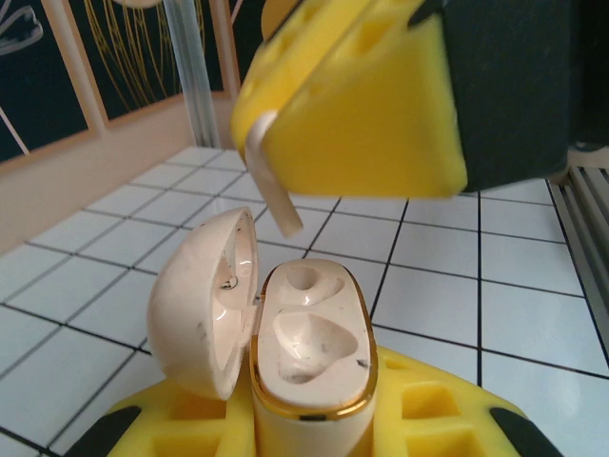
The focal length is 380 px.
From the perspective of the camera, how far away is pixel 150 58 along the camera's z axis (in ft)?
2.317

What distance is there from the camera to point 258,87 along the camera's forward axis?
0.097 metres

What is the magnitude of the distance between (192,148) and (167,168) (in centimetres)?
11.5

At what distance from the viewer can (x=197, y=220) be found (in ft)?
1.837

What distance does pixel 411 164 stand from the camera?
0.239 feet

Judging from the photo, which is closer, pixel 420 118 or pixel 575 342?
pixel 420 118

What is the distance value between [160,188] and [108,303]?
0.296 m

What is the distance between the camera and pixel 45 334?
38.0 cm

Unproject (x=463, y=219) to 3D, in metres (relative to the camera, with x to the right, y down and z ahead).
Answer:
(0.222, -0.015, 0.516)

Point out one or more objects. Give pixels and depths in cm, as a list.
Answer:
- open case [313,347]: 7.0 cm

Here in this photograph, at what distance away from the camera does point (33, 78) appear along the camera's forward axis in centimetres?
51.7

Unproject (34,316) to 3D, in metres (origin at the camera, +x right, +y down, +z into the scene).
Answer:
(-0.291, 0.093, 0.404)

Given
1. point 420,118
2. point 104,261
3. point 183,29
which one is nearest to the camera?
point 420,118

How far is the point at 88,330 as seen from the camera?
38.2 cm

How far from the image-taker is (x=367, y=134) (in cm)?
7.2

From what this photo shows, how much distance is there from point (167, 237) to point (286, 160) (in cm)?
48.2

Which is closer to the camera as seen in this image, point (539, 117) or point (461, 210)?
point (539, 117)

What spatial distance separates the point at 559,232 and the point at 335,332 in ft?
1.695
